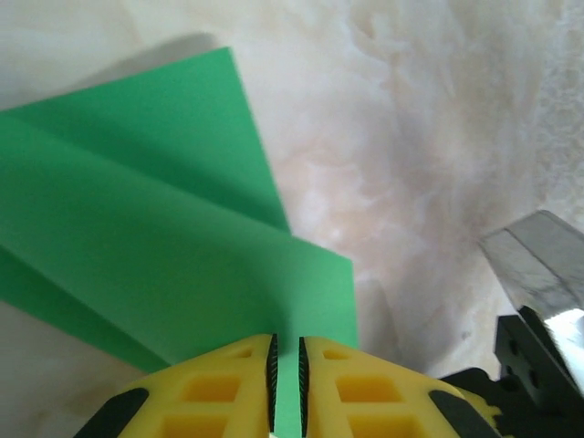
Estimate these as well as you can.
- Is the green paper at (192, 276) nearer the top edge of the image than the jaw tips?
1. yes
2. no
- 1
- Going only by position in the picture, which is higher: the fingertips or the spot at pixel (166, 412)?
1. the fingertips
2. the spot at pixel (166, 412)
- 1
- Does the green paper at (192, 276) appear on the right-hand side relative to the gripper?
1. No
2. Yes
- 1
